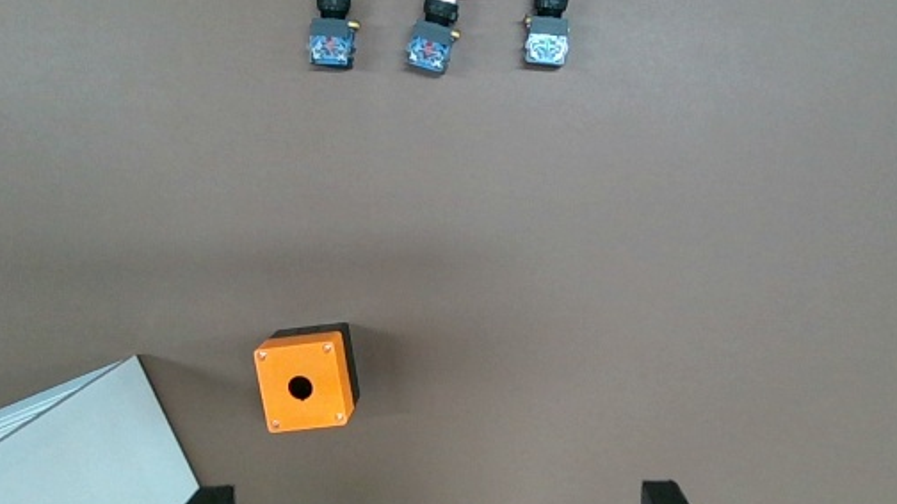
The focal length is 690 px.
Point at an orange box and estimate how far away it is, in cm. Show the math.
Location: (305, 365)
Endpoints: (299, 329), (315, 427)
Size in pixels = sqrt((315 - 299)^2 + (427 - 329)^2) = 99 px
True size: about 8.9 cm
Depth = focal length * true size / size in pixels = 690 * 8.9 / 99 = 62.0 cm
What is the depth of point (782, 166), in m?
0.625
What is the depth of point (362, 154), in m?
0.633
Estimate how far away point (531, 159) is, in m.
0.630
